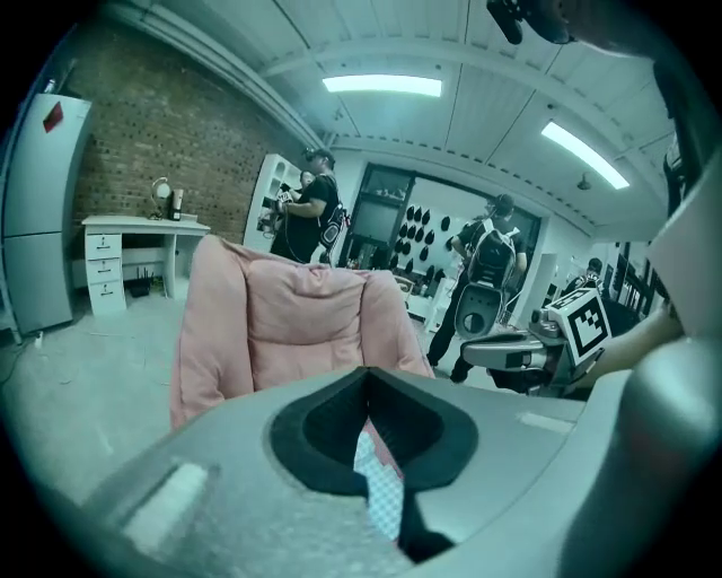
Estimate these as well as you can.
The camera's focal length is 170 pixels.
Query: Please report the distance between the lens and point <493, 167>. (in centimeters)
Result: 206 centimeters
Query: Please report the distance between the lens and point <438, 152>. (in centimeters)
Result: 231 centimeters
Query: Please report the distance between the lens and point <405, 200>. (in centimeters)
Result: 293 centimeters
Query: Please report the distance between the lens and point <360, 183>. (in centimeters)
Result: 299 centimeters
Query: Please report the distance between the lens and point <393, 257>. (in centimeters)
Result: 313 centimeters
